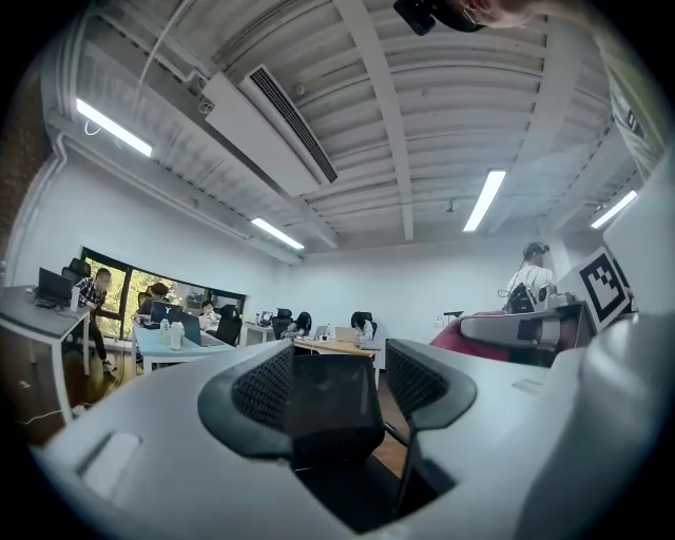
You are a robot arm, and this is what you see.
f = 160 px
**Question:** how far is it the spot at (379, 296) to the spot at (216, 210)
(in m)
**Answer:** 3.510 m.

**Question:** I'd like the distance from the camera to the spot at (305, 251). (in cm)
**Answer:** 402.5 cm.

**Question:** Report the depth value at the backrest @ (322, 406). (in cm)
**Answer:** 51.9 cm.

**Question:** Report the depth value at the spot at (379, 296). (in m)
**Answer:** 3.008 m.

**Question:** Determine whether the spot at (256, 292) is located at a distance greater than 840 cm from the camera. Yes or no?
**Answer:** No.

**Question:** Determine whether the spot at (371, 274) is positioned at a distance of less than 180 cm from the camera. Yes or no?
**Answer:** No.

